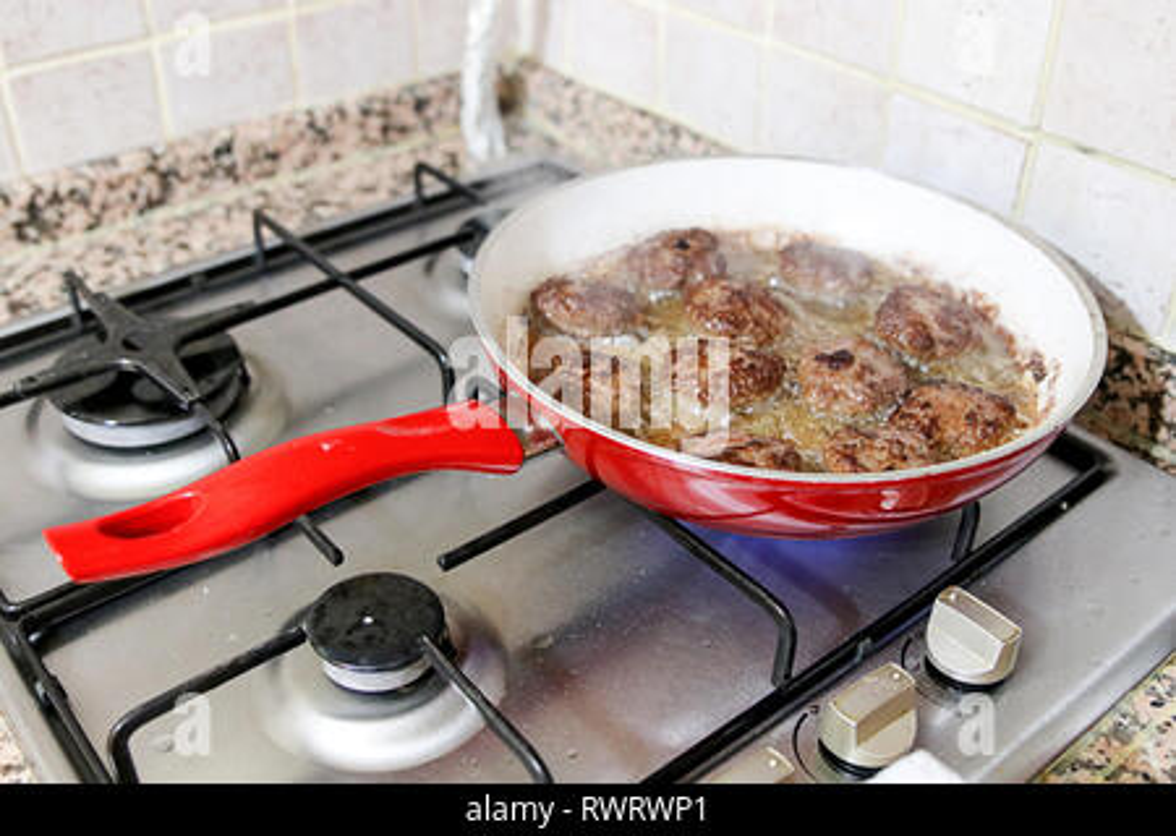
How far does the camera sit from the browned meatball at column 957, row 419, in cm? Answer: 73.8 cm from the camera.
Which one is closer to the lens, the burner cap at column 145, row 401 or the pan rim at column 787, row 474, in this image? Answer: The pan rim, by the look of it.
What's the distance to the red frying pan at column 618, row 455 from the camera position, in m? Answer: 0.673 m or so.
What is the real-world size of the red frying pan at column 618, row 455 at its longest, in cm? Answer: Maybe 42.0 cm.
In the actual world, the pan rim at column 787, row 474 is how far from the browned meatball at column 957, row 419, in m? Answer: Roughly 0.119 m.
